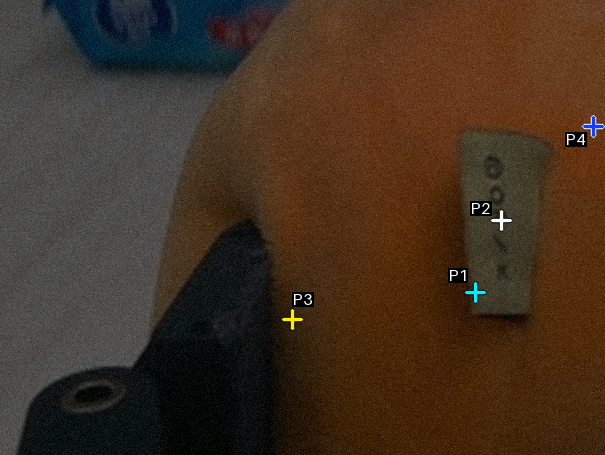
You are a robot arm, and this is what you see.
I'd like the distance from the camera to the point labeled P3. Approximately 8.3 cm.
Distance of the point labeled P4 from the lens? That's 7.5 cm.
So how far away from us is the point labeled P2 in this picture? It's about 7.5 cm away.
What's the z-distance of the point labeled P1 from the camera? Close to 7.4 cm.
